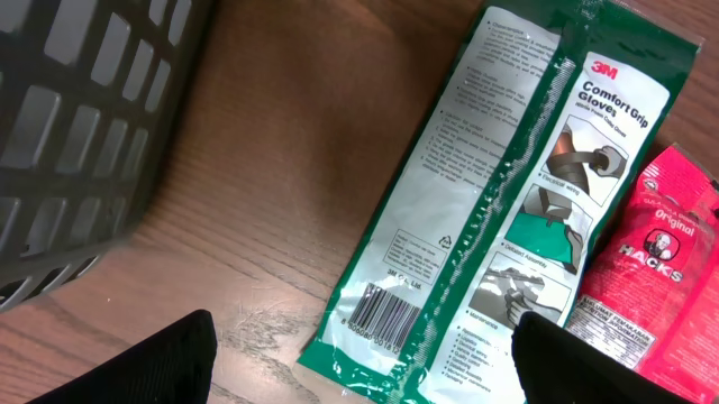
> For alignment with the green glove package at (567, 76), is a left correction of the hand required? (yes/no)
No
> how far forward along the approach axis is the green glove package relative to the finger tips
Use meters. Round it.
~0.16 metres
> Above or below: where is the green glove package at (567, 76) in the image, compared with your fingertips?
Above
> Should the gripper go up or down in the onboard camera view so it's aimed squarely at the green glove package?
Up
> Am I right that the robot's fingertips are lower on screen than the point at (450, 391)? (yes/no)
No
